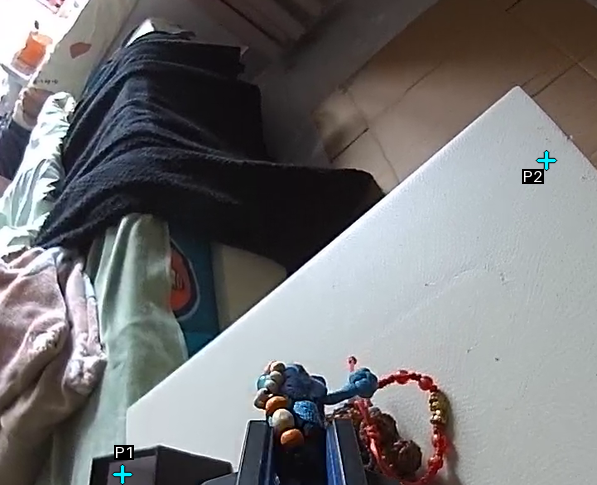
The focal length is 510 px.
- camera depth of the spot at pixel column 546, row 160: 0.241 m
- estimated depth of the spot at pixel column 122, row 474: 0.352 m
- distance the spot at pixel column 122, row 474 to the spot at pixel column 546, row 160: 0.366 m
